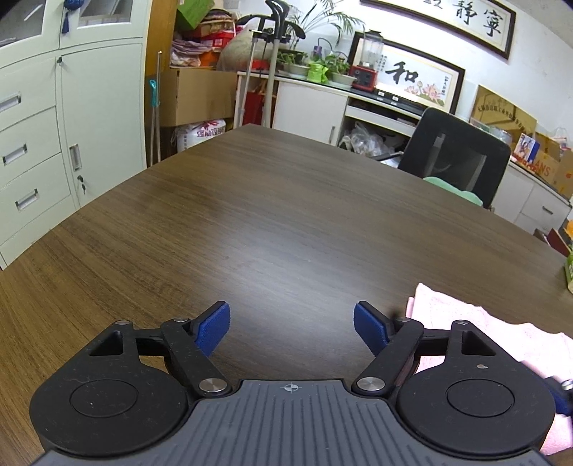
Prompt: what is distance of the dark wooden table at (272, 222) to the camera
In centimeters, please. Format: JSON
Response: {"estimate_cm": 29.7}

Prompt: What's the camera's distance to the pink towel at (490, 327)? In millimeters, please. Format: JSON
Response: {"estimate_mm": 216}

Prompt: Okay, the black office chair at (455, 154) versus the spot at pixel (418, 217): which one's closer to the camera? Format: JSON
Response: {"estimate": "spot at pixel (418, 217)"}

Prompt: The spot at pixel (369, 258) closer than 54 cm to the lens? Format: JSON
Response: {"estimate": true}

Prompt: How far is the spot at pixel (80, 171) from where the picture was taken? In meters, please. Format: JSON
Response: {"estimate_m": 0.768}

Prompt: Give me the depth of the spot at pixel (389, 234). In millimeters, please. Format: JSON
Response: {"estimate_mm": 323}

